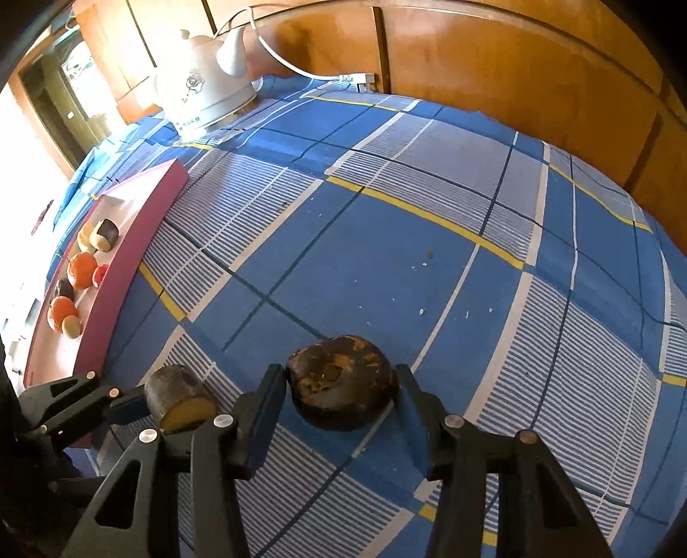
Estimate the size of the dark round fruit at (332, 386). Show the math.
True size ~ 4.4 cm
Opposite edges: (293, 402), (390, 365)
Apparent size = sqrt((390 - 293)**2 + (402 - 365)**2) = 104 px
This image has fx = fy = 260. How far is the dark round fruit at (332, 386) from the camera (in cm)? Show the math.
Depth = focal length * true size / apparent size = 260 * 4.4 / 104 = 11.0 cm
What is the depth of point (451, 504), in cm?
4.3
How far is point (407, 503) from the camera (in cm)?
9.6
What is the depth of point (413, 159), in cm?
20.3
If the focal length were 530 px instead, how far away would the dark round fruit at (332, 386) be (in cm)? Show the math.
Depth = focal length * true size / apparent size = 530 * 4.4 / 104 = 22.4 cm
